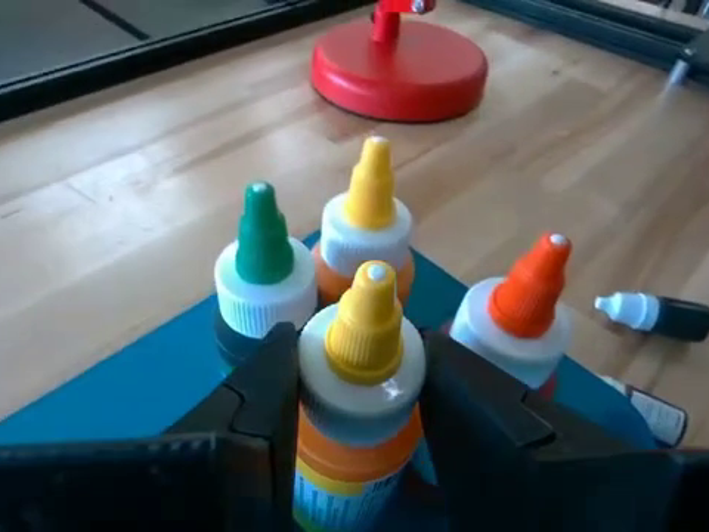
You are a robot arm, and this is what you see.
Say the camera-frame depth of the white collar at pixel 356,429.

Approximately 92mm.

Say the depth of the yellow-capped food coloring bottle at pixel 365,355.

Approximately 88mm.

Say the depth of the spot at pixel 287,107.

Approximately 382mm.

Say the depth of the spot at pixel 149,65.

Approximately 402mm.

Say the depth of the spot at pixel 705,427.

Approximately 211mm.

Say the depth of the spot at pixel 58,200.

Approximately 284mm.

